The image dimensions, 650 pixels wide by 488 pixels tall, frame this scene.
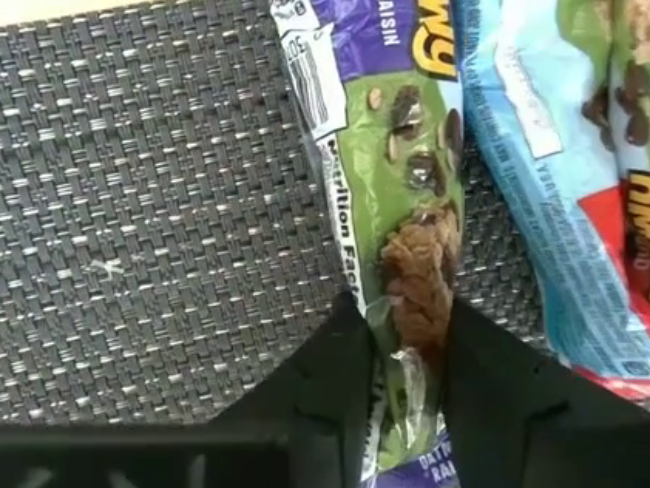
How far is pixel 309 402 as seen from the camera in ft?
0.204

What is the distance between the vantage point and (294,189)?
11.4 cm

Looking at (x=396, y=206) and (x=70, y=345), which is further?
(x=70, y=345)

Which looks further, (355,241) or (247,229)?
(247,229)

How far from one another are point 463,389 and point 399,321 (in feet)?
0.052

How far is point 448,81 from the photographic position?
0.285 feet

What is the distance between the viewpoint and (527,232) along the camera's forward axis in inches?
3.89

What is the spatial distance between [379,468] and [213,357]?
46 mm

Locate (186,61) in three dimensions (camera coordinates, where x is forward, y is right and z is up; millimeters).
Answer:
(108, -29, 39)

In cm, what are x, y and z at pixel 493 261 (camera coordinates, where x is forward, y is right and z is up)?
(11.9, 4.1, -0.4)

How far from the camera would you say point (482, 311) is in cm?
12.2

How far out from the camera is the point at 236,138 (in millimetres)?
111

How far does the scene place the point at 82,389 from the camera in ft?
0.389

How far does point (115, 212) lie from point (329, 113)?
0.055m

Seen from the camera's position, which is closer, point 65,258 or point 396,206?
point 396,206

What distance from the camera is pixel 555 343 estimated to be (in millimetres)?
110

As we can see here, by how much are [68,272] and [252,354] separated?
1.73 inches
